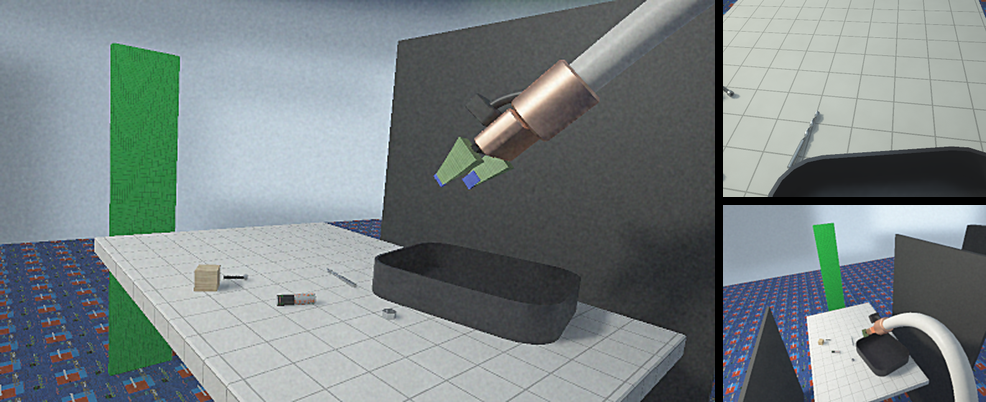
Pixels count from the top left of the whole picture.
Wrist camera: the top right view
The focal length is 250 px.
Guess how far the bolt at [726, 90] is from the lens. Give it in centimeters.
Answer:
36.1 cm.
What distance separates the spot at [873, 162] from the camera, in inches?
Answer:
9.8 in.
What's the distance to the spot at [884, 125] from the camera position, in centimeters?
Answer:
32.3 cm.
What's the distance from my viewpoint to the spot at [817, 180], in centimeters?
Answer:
26.5 cm.
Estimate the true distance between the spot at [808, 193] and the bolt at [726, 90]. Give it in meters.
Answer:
0.211 m.
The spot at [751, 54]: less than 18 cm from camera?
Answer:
No.
